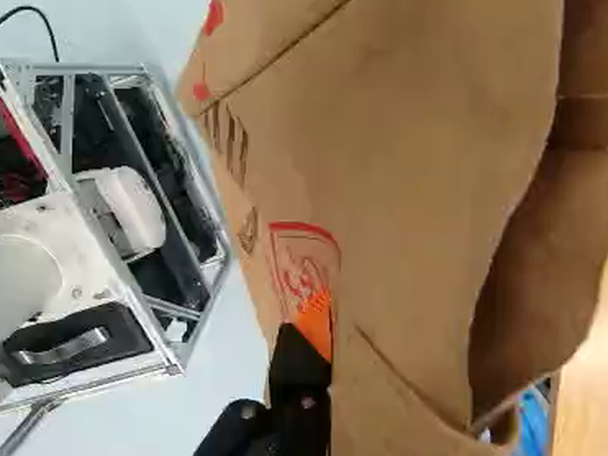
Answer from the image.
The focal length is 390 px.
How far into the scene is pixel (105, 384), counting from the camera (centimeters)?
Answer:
Somewhere near 74.8cm.
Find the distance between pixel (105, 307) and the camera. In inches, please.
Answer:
Maybe 27.5in.
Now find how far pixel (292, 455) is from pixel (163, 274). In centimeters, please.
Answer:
My estimate is 85.7cm.
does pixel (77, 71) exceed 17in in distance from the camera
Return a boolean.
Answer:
True
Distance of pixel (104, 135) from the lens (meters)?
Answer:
Pixel (104, 135) sits about 0.807m away.
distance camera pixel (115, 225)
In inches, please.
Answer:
Looks like 29.6in.
